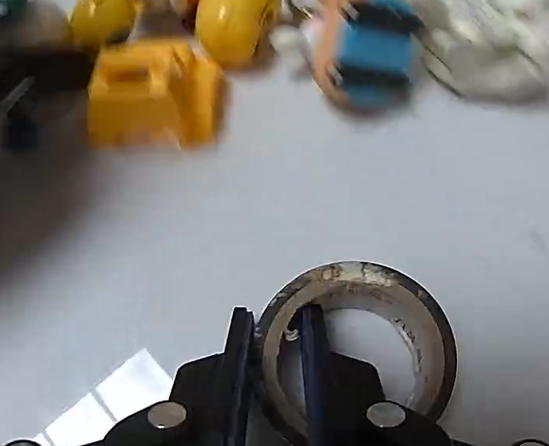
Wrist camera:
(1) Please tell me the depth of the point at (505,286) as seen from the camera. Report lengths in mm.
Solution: The camera is 133 mm from the point at (505,286).
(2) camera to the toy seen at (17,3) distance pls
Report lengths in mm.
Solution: About 132 mm.
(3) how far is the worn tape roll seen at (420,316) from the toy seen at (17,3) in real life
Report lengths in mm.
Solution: About 160 mm.
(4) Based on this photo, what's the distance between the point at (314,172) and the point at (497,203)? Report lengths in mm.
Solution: Approximately 62 mm.
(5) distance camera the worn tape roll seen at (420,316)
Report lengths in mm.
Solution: Around 123 mm.
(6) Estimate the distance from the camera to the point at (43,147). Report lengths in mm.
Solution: Maybe 162 mm.
